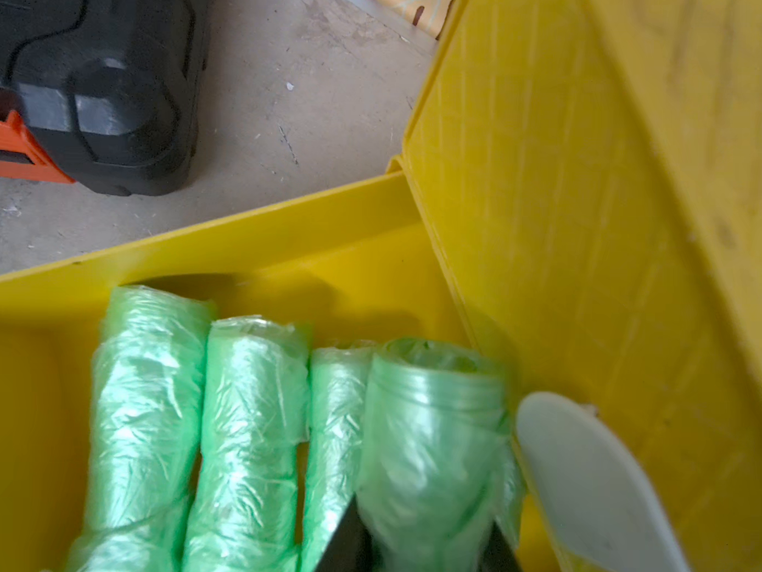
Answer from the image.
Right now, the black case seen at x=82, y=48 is 0.227m from the gripper tips.
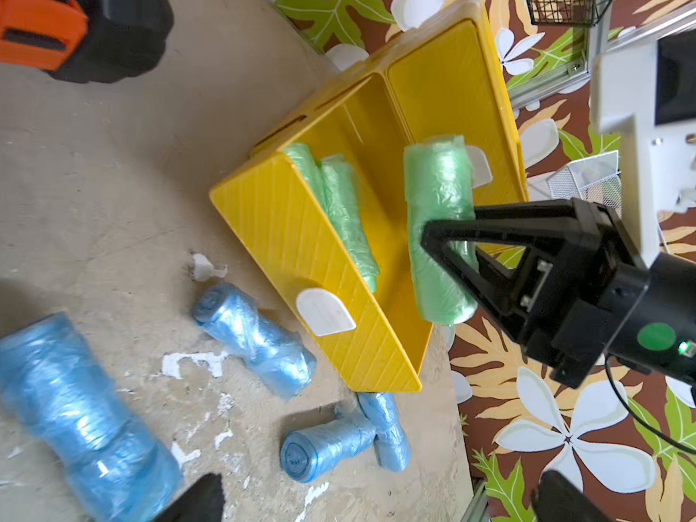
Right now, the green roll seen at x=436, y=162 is 0.155m from the gripper tips.
